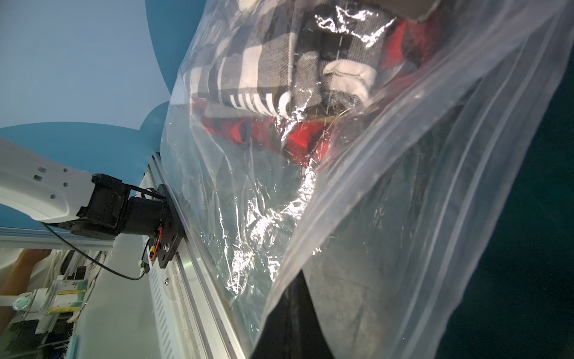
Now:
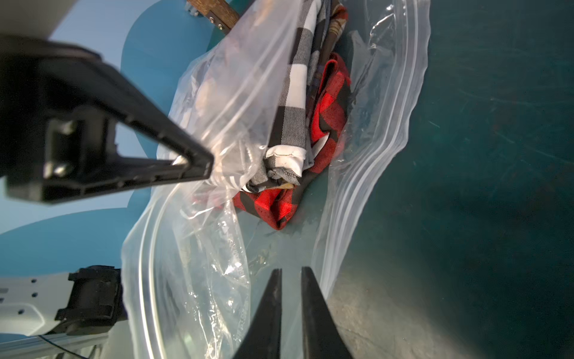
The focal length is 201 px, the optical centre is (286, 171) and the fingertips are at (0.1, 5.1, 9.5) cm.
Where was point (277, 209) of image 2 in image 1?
[315, 147]
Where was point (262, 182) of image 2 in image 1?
[312, 106]
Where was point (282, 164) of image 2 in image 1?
[341, 87]
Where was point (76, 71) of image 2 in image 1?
out of view
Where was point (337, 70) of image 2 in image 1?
out of view
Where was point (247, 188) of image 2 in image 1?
[287, 114]
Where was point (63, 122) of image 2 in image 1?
out of view
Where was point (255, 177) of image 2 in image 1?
[302, 97]
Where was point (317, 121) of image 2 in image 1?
[400, 37]
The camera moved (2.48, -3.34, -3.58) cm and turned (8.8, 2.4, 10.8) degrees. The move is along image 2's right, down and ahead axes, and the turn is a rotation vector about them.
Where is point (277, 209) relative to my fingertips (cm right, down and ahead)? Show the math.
Same point in image 1: (315, 147)
Lens distortion: small, but non-square pixels can throw off triangulation
Depth by eye ≈ 22.5 cm
Right of the camera ≈ -1.0 cm
Down from the camera ≈ 3.9 cm
Offset = (right, down, depth) - fingertips = (-1.0, 3.9, 22.5) - (0.1, 5.1, 9.5) = (-1.1, -1.2, 13.0) cm
Between the fingers? no
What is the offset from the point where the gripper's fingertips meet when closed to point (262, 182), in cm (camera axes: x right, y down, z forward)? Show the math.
Same point in image 1: (312, 106)
Lens distortion: small, but non-square pixels can throw off triangulation
Depth by eye ≈ 20.2 cm
Right of the camera = (x - centre x) * depth / focal length = (262 - 286) * 20.2 / 201 = -2.4 cm
Down from the camera = (y - centre y) * depth / focal length = (182 - 171) * 20.2 / 201 = 1.1 cm
Offset = (right, down, depth) - fingertips = (-2.4, 1.1, 20.2) - (0.1, 5.1, 9.5) = (-2.5, -4.0, 10.7) cm
Between the fingers? no
